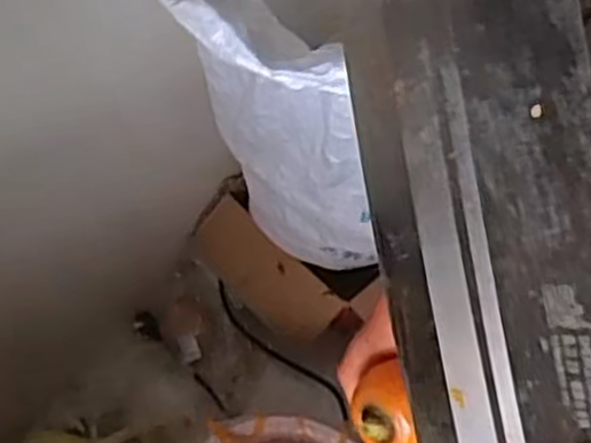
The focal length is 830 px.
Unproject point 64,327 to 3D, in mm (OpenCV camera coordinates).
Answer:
(-337, 154, 1208)

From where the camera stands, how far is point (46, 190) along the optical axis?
1044 mm

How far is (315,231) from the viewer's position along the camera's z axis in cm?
102.3

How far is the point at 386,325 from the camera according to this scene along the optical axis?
1.189 ft

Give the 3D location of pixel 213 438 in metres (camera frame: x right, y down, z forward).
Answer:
(-0.091, 0.238, 0.930)

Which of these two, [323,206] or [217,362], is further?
[217,362]

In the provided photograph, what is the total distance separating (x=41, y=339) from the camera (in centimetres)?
119.0

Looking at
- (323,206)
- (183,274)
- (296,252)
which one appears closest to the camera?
(323,206)

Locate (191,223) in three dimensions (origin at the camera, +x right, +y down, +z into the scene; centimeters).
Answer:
(-15.9, 0.3, 126.2)

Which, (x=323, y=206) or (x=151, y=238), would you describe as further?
(x=151, y=238)

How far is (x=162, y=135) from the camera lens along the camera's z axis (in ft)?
3.658

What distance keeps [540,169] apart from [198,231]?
0.988m

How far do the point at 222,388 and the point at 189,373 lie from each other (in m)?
0.052

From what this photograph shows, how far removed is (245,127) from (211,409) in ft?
1.441

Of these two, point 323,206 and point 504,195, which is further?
point 323,206

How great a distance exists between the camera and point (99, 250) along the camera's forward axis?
118.4cm

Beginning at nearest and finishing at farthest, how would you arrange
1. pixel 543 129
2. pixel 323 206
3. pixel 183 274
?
pixel 543 129
pixel 323 206
pixel 183 274

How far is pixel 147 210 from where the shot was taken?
3.928ft

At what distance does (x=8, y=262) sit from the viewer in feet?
3.544

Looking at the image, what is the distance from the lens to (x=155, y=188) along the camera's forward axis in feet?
3.884

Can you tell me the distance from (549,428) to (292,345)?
3.057 feet

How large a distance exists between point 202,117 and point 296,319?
31.6 centimetres
